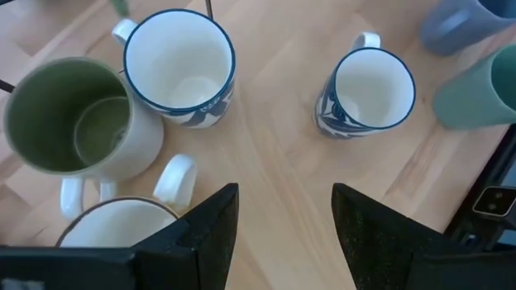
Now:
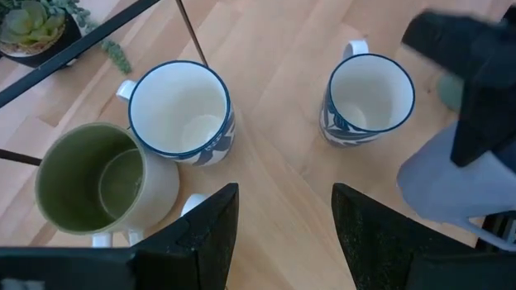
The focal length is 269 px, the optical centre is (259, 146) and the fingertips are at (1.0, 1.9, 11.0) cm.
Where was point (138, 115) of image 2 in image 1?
[134, 60]
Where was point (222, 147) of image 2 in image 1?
[216, 111]
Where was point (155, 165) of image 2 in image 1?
[142, 116]
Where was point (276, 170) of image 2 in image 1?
[264, 148]
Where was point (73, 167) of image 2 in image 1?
[50, 101]
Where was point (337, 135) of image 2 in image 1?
[331, 125]
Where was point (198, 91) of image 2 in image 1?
[202, 47]
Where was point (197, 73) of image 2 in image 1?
[204, 27]
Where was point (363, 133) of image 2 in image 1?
[358, 127]
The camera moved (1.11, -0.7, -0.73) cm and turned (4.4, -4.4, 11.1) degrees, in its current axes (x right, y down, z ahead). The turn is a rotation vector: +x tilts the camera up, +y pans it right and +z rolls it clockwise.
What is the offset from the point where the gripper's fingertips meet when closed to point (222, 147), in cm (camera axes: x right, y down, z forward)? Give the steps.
Same point in image 1: (216, 111)
Lens distortion: small
Without the rotation = (216, 111) rotated by (-4.4, 4.4, -11.1) degrees = (233, 139)
Disparity in x = 233 - 222 = 11 px
Pixels from centre = 233 - 259 = -26 px
Depth = (focal length × move right - pixels from centre × move ahead) / disparity = (269 × 1.11 - (-26) × (-0.73)) / 11 = (298.59 - 18.98) / 11 = 279.61 / 11 = 25.4 cm
Right of the camera = (x - centre x) × depth / focal length = (222 - 259) × 25.4 / 269 = -3.5 cm
Down from the camera = (y - centre y) × depth / focal length = (147 - 146) × 25.4 / 269 = 0.1 cm
Offset = (right, down, depth) - fingertips = (-3.5, 0.1, 25.4) - (1.0, 1.9, 11.0) = (-4.5, -1.8, 14.4) cm
Between the fingers? no
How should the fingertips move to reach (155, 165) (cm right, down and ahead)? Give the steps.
Same point in image 1: (142, 116)
Lens distortion: small
Without the rotation = (142, 116) rotated by (-4.4, 4.4, -11.1) degrees = (164, 158)
Disparity in x = 164 - 155 = 9 px, too small to triangulate
Depth by eye ≈ 24.7 cm
Right of the camera ≈ -9.7 cm
Down from the camera ≈ 1.8 cm
Offset = (right, down, depth) - fingertips = (-9.7, 1.8, 24.7) - (1.0, 1.9, 11.0) = (-10.7, -0.1, 13.7) cm
Between the fingers? no
